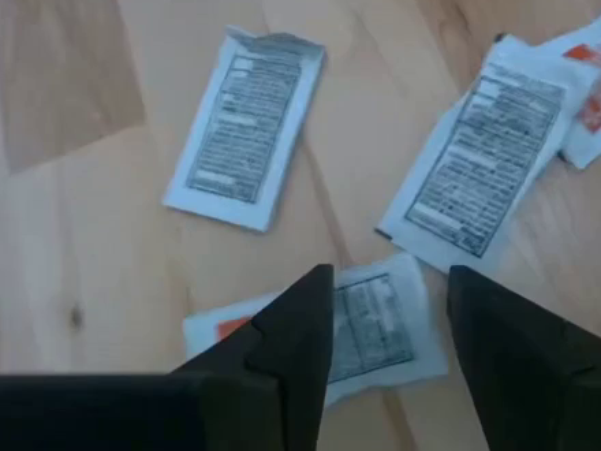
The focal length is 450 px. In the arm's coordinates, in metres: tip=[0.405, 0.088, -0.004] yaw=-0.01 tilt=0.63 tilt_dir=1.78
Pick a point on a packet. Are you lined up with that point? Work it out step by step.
Packet: at (377, 328)
Going straight down, the gripper lands at: (395, 283)
Offset right in the picture ~ -0.005 m
Offset up in the picture ~ -0.011 m
Picture right, in the arm's axes = (cos(yaw), sin(yaw)) = (cos(-0.01), sin(-0.01)) = (1.000, -0.010)
Picture up, in the arm's axes = (-sin(yaw), cos(yaw)) = (0.010, 1.000)
Move = offset right * picture right + offset up * picture up = -0.005 * (1.000, -0.010) + (-0.011) * (0.010, 1.000) = (-0.005, -0.011) m
Target = tip + move = (0.405, 0.088) + (-0.005, -0.011) = (0.400, 0.077) m
Length of the move = sqrt((-0.005)**2 + (-0.011)**2) = 0.012 m
Lined up (within 0.02 m)? 0.012 < 0.02, so yes
